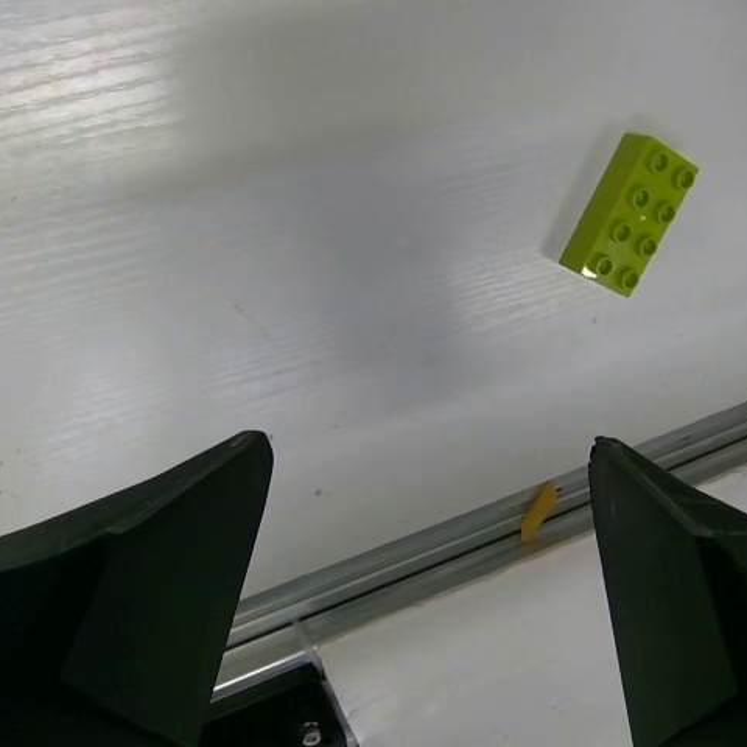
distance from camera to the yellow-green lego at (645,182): 25.9 centimeters.
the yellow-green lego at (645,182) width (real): 3.6 centimeters.
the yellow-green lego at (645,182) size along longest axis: 6.1 centimeters.
